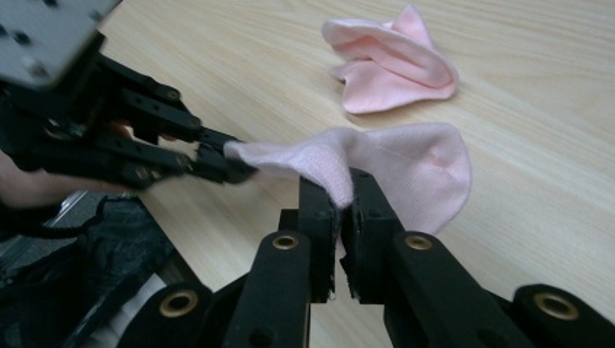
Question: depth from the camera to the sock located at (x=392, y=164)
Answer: Roughly 11.9 centimetres

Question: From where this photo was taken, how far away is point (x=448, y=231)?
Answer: Roughly 18.8 centimetres

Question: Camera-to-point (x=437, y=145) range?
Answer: Roughly 11.7 centimetres

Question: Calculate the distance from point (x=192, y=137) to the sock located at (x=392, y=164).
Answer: Roughly 13.5 centimetres

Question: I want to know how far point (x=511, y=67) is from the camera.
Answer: Roughly 22.0 centimetres

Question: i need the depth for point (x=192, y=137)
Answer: Roughly 20.1 centimetres

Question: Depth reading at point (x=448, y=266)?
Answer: Roughly 6.2 centimetres

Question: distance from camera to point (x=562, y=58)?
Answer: Roughly 21.2 centimetres

